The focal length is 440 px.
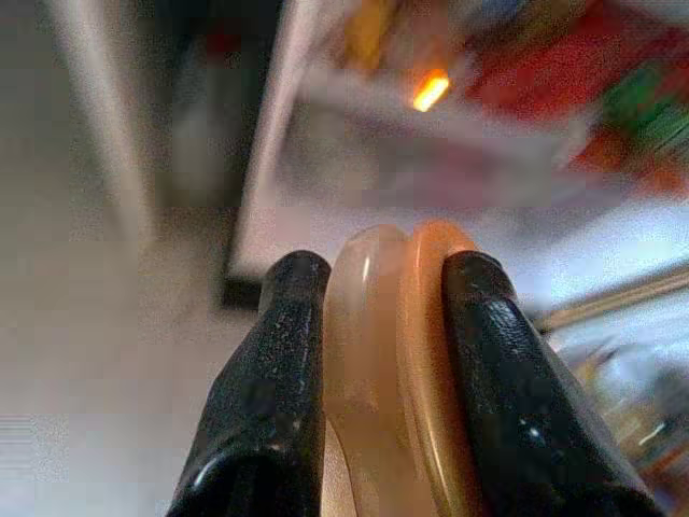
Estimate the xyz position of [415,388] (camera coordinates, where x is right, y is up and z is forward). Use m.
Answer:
(0.010, -0.020, 0.067)

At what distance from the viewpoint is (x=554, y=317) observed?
0.813 meters

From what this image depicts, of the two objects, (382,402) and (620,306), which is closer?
(382,402)

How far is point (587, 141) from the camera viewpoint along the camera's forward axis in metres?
0.556

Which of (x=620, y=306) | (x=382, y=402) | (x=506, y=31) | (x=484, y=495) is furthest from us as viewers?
(x=620, y=306)

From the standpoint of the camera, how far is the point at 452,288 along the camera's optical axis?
0.260ft

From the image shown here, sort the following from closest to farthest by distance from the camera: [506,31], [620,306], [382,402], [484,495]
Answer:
[484,495], [382,402], [506,31], [620,306]

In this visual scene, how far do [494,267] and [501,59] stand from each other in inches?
18.89

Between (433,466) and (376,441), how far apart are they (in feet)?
0.062

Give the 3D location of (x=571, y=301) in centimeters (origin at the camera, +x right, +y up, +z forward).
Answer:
(40.5, -7.9, 79.1)

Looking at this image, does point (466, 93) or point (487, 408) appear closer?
point (487, 408)

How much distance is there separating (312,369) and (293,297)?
0.057ft

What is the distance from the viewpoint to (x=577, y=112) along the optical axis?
20.56 inches

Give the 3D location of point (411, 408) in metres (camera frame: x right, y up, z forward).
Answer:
(0.010, -0.023, 0.067)

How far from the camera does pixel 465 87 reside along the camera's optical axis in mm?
508

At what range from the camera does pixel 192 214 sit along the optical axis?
30.74 inches

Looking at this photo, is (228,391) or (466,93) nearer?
(228,391)

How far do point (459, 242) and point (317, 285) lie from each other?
3.7 cm

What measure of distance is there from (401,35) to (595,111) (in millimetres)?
252

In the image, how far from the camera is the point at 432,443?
6.2 centimetres

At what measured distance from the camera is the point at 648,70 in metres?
0.478

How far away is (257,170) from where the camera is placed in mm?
658
